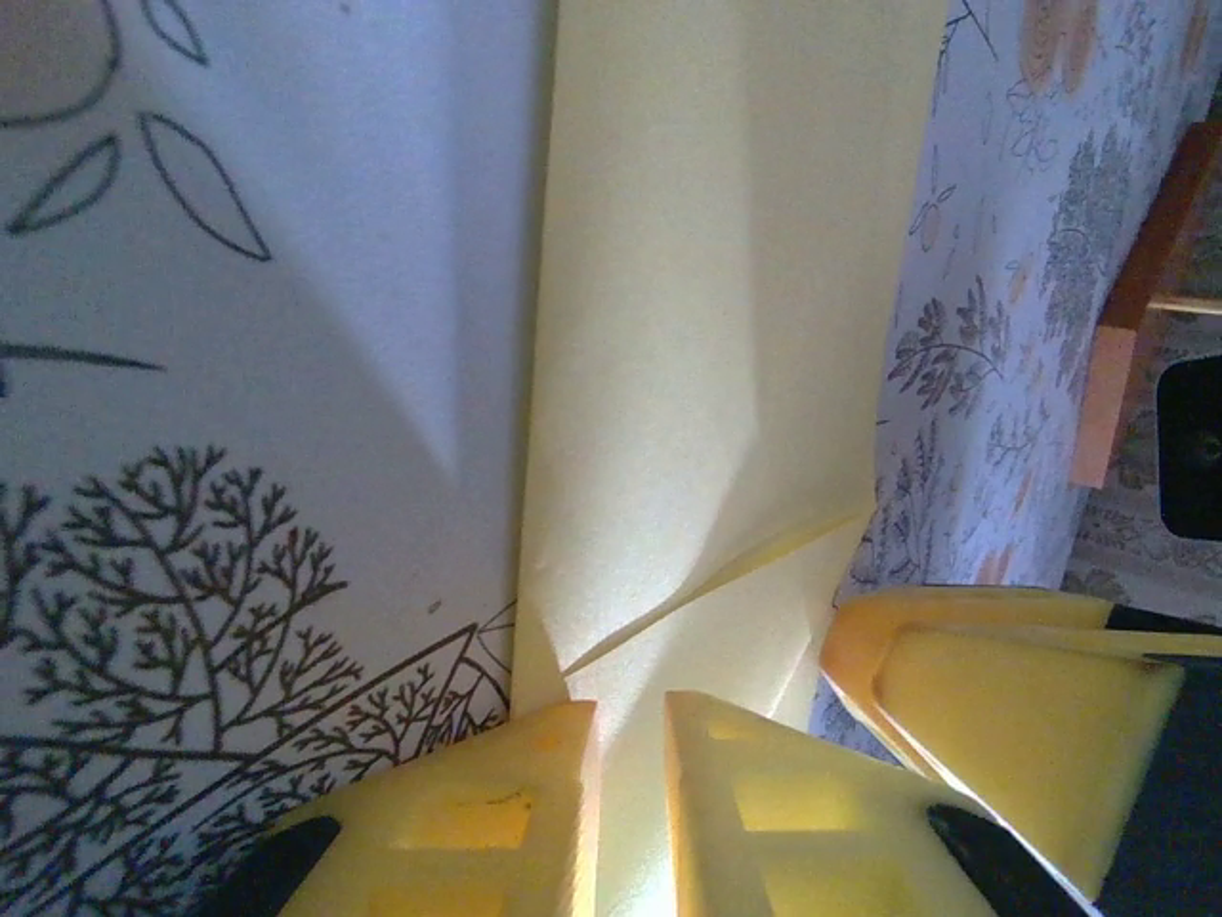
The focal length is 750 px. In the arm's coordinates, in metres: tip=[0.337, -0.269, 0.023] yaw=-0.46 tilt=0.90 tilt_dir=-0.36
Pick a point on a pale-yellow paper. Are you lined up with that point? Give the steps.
Pale-yellow paper: at (736, 148)
Going straight down, the gripper lands at: (591, 709)
Gap right in the image ~ 0.028 m
Gap up in the image ~ 0.068 m
Image right, in the arm's axes = (cos(yaw), sin(yaw)) = (cos(-0.46), sin(-0.46)) = (0.896, -0.444)
Image up, in the arm's axes = (-sin(yaw), cos(yaw)) = (0.444, 0.896)
Move = gap right * image right + gap up * image up = 0.028 * (0.896, -0.444) + 0.068 * (0.444, 0.896) = (0.055, 0.048) m
Target = tip + move = (0.337, -0.269) + (0.055, 0.048) = (0.392, -0.221) m
Distance to move = sqrt(0.055**2 + 0.048**2) = 0.073 m
Lined up (within 0.02 m)? 0.073 >= 0.02, so no
